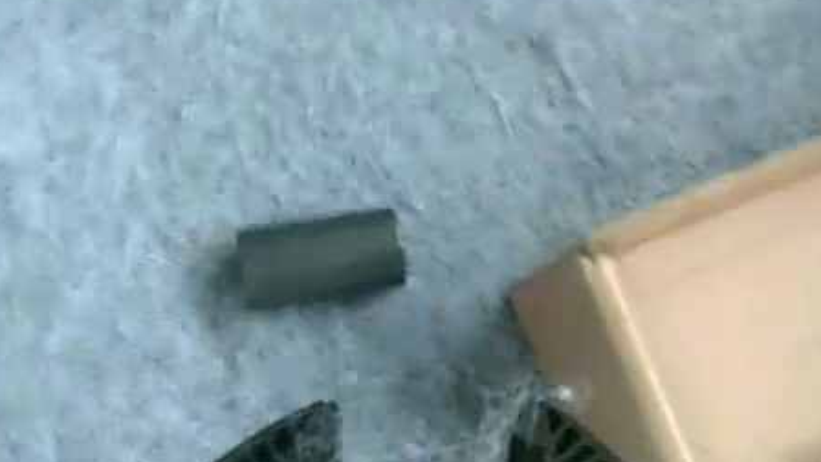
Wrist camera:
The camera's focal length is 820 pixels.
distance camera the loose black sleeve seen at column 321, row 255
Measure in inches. 6.6 inches
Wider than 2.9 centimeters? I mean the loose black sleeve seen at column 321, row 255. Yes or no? no
